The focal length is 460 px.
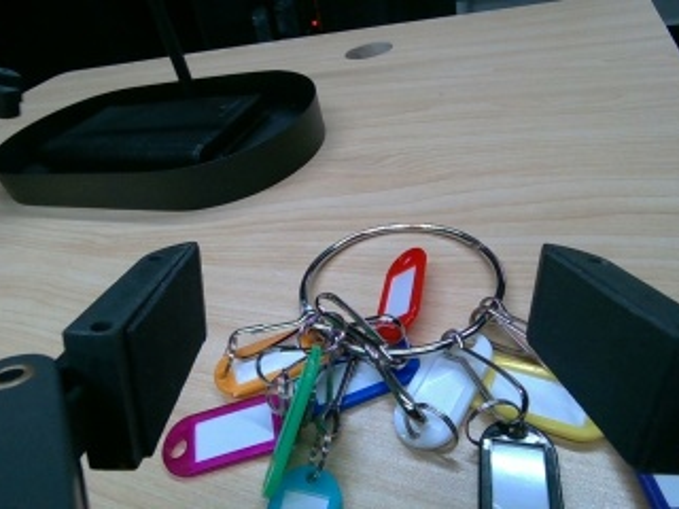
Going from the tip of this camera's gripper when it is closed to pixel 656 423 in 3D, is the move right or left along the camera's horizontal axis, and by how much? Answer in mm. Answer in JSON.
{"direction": "right", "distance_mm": 41}

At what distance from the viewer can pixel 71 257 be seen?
27.7 centimetres

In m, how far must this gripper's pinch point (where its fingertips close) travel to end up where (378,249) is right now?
0.11

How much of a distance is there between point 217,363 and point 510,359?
0.11m

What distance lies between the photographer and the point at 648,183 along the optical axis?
221 millimetres

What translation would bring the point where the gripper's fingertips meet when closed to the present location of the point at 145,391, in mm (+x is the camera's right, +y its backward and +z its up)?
(-36, 43, -14)

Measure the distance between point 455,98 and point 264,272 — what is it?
0.20m

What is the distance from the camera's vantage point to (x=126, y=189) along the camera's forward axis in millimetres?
298

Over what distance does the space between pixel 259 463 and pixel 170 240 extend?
0.16 meters

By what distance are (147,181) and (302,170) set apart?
0.10 m

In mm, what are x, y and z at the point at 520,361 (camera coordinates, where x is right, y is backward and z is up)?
(61, -157, -36)

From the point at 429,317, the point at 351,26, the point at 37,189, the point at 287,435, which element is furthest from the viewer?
the point at 351,26

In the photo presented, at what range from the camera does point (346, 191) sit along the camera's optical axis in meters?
0.27

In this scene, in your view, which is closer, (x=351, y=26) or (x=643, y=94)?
(x=643, y=94)

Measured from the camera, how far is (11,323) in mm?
238

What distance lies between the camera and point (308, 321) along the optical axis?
18.0 centimetres

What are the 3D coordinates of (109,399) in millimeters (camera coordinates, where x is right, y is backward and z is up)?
(-33, -65, -21)

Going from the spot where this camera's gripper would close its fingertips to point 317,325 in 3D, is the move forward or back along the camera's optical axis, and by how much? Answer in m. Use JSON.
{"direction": "forward", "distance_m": 0.067}

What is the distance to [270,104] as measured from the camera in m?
0.39

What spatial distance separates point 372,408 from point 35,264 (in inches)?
9.41

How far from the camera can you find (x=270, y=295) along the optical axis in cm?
21.4

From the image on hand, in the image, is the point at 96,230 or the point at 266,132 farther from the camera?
the point at 266,132

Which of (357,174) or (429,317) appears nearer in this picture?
(429,317)

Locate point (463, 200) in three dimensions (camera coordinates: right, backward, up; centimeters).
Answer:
(6.4, -24.0, 2.8)

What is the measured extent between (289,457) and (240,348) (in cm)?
5.1

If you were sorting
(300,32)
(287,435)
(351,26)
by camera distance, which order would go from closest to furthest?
(287,435)
(351,26)
(300,32)

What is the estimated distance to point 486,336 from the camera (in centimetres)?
16.9
